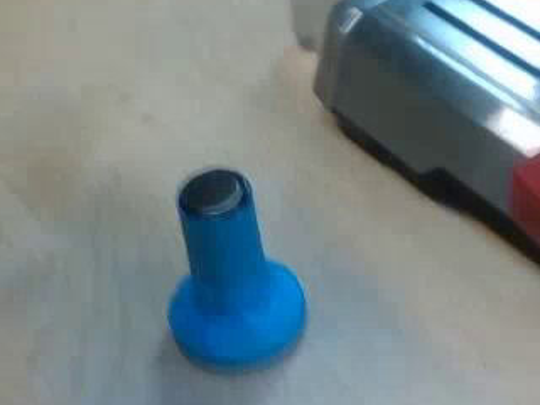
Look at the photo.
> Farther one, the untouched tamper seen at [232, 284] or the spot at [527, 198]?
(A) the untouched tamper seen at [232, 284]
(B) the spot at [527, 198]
A
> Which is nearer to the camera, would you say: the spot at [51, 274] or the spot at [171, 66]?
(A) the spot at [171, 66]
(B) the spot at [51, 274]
B
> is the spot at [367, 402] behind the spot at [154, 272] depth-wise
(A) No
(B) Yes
A
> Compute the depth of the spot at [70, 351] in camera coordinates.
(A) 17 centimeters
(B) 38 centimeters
B
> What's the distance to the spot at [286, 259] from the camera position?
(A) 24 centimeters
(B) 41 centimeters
B
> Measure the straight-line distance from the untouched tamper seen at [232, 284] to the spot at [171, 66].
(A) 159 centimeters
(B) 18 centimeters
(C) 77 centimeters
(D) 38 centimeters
B
